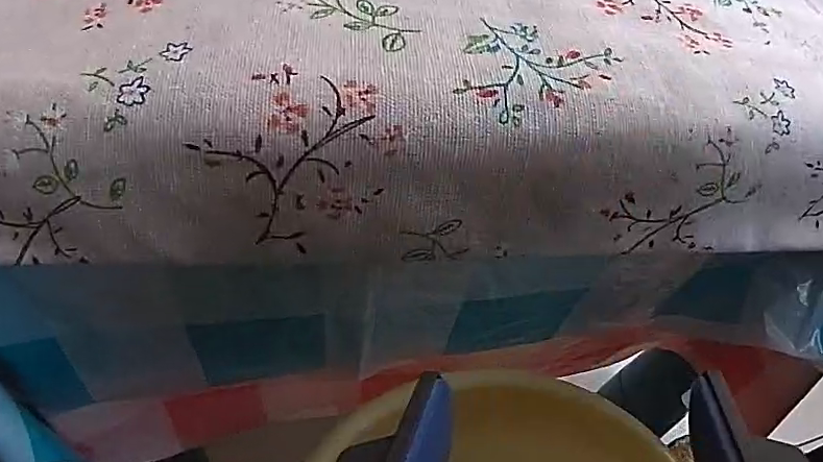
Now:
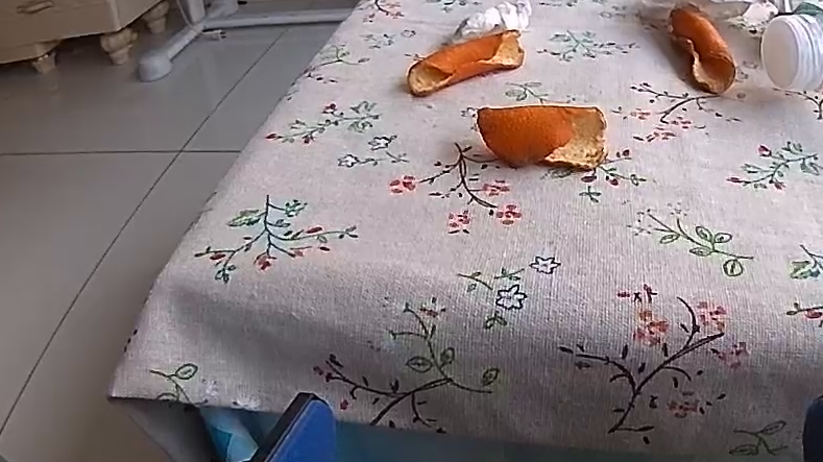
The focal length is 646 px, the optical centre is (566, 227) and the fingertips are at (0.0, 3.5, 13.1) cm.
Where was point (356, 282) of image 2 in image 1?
out of view
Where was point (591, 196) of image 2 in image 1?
out of view
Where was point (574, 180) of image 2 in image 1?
out of view
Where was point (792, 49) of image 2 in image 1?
out of view
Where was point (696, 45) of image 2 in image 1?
out of view
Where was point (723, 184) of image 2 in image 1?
out of view
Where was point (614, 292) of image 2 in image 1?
[248, 75]
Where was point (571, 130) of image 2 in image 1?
out of view
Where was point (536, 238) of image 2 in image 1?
[172, 24]
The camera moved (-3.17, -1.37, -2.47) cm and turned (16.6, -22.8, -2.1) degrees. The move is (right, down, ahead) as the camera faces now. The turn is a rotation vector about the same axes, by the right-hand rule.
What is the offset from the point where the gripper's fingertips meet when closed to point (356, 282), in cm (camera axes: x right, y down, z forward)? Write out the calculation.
Same point in image 1: out of view, so can't triangulate
Depth by eye ≈ 19.9 cm
Right of the camera ≈ -6.8 cm
Down from the camera ≈ 1.8 cm
From the fingertips = (right, down, depth) − fingertips = (-6.8, 1.8, 19.9) − (0.0, 3.5, 13.1) = (-6.8, -1.7, 6.8) cm
If I closed now, would that point be between the fingertips? no
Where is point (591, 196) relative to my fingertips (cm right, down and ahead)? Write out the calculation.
Same point in image 1: out of view, so can't triangulate
Depth by eye ≈ 24.6 cm
Right of the camera = (x − centre x) × depth ÷ focal length = (591 − 566) × 24.6 ÷ 646 = 1.0 cm
Down from the camera = (y − centre y) × depth ÷ focal length = (196 − 227) × 24.6 ÷ 646 = -1.2 cm
From the fingertips = (right, down, depth) − fingertips = (1.0, -1.2, 24.6) − (0.0, 3.5, 13.1) = (1.0, -4.7, 11.5) cm
If I closed now, would that point be between the fingertips? no
